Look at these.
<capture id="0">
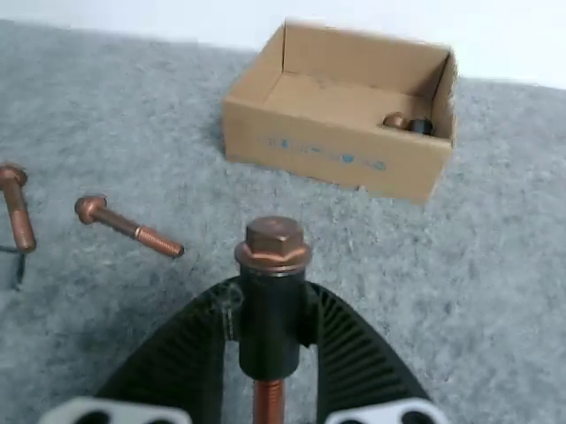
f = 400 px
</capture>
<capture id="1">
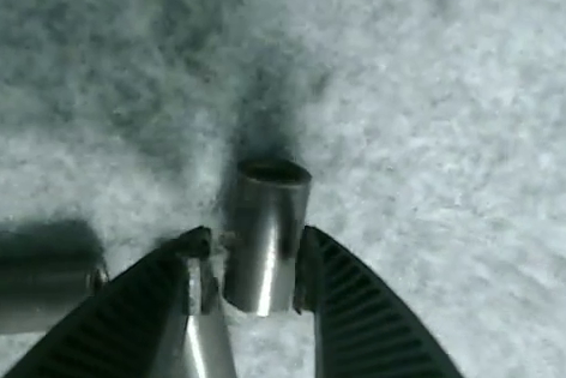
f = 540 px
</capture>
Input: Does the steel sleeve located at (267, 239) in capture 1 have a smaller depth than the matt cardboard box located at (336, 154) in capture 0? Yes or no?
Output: Yes.
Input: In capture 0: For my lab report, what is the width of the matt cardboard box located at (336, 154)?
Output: 158 mm.
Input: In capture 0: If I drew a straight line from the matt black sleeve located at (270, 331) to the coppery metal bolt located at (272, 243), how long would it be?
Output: 26 mm.
